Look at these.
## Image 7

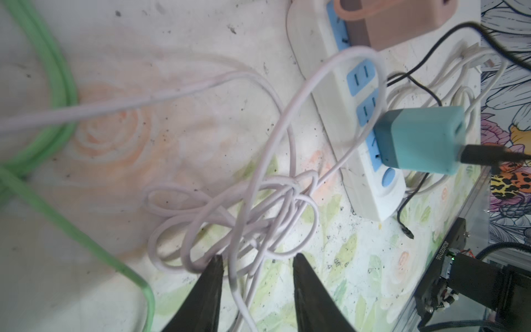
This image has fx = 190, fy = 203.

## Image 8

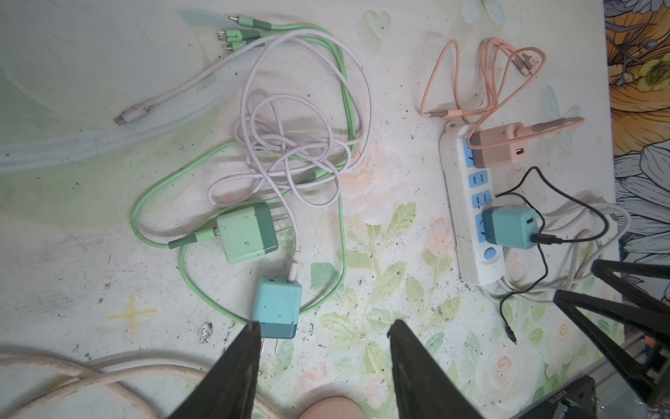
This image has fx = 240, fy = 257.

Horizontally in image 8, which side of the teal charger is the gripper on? left
